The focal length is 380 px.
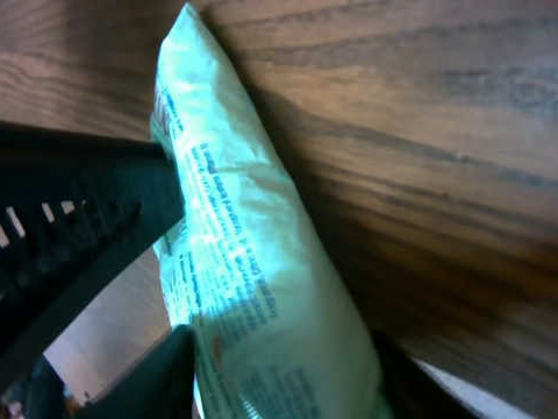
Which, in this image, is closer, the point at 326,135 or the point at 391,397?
the point at 391,397

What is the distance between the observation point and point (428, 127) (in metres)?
0.074

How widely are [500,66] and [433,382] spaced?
0.055 meters

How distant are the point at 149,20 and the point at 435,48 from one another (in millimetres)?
97

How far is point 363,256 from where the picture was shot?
0.314 ft

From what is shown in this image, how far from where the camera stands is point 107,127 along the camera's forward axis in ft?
0.557

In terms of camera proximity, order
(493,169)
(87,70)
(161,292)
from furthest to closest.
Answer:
1. (161,292)
2. (87,70)
3. (493,169)

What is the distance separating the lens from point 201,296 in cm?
8.6

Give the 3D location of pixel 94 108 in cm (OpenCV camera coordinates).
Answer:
(-8.4, -4.6, 17.3)

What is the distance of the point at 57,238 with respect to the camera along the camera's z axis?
0.296 feet

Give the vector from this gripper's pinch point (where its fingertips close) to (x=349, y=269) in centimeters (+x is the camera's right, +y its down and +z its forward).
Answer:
(1.6, -1.9, 0.5)

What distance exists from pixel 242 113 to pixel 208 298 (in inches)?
1.75

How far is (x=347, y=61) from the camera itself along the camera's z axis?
0.268 ft

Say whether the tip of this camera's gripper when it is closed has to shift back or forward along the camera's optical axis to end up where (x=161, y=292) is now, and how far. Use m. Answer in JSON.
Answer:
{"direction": "forward", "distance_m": 0.092}

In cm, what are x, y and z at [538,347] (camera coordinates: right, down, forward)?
(5.2, 2.7, 7.3)

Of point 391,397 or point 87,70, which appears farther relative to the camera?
point 87,70

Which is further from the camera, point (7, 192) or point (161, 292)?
point (161, 292)

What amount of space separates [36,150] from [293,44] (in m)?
0.065

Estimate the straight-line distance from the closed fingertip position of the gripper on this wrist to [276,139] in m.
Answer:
0.054

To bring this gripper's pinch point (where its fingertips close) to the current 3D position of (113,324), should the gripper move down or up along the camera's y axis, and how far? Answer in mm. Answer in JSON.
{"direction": "down", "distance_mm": 44}

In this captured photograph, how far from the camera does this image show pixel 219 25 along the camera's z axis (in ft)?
0.341

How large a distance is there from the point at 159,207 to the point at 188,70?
0.126ft

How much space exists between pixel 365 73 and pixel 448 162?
0.025 meters

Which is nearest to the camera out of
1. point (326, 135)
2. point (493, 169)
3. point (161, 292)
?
point (493, 169)

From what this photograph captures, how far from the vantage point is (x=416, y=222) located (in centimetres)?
8.3

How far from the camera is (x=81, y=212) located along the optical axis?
0.305ft

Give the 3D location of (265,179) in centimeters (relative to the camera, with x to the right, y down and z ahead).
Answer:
(-0.3, -0.7, 8.6)
